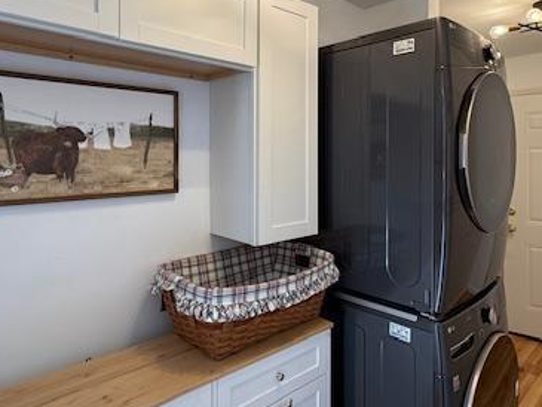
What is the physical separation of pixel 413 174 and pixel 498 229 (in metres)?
0.50

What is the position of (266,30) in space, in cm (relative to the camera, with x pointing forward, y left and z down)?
(135, 1, -63)

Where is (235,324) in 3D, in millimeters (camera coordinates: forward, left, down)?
(1256, 103, 358)

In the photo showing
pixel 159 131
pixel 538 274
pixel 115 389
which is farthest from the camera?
pixel 538 274

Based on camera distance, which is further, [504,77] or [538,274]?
[538,274]

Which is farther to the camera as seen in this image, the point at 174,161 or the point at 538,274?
the point at 538,274

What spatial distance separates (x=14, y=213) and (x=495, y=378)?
176cm

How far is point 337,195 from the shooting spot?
1.63m

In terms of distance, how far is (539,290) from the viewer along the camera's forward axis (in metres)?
3.15

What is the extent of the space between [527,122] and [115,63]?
10.4ft

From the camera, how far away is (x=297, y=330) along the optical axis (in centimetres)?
147

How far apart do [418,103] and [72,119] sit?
114 centimetres

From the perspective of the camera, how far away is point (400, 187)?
1385 millimetres

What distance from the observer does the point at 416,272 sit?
53.8 inches

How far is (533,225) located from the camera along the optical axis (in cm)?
311

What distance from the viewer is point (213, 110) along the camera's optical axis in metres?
1.55

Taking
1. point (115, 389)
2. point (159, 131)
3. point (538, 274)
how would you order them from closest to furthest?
point (115, 389) < point (159, 131) < point (538, 274)

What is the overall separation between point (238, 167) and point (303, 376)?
78cm

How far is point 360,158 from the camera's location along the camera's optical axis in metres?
1.52

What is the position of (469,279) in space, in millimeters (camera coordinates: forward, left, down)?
(1412, -721, 266)

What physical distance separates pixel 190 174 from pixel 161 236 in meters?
0.26

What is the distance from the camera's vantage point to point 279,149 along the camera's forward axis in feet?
4.76

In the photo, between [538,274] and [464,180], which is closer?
[464,180]
